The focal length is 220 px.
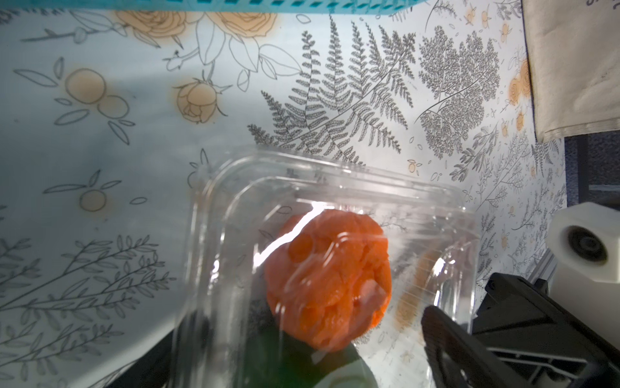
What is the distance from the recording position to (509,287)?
0.17 meters

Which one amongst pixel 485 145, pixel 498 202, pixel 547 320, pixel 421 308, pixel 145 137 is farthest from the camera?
pixel 498 202

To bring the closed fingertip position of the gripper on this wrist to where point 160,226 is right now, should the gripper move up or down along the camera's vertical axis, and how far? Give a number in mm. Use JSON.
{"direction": "up", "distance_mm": 36}

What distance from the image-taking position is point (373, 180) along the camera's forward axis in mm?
162

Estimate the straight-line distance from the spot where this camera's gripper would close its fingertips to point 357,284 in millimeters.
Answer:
23

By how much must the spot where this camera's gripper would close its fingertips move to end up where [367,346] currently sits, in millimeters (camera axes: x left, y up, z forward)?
(-42, -61, 74)

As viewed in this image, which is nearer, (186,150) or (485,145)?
(186,150)

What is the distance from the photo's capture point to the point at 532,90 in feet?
0.96

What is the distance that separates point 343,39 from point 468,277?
25.5cm

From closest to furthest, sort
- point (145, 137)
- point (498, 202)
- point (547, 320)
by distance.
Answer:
point (145, 137), point (547, 320), point (498, 202)

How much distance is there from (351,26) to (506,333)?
0.21 m

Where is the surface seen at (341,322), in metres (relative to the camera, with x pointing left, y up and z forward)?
(-0.012, -0.052, 0.093)

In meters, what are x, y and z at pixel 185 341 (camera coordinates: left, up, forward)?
(0.051, -0.056, 0.088)

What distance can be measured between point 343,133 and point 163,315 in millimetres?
136

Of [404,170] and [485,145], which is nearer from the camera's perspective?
[404,170]

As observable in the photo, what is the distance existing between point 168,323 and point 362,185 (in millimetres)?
133

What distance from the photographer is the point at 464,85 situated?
21.3cm

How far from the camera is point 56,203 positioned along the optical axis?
83mm

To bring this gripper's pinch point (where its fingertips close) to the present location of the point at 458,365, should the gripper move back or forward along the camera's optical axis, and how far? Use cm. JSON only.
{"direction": "back", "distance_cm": 2.5}

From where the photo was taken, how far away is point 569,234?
129 millimetres

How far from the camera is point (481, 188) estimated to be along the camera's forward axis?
0.24m

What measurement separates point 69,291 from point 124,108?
2.83 inches

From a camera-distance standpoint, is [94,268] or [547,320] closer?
[94,268]

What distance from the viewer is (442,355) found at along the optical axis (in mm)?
79

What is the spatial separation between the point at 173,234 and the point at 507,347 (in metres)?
0.20

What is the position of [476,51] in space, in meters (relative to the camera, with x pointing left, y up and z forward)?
(-0.164, 0.133, 0.219)

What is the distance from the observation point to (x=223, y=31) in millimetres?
107
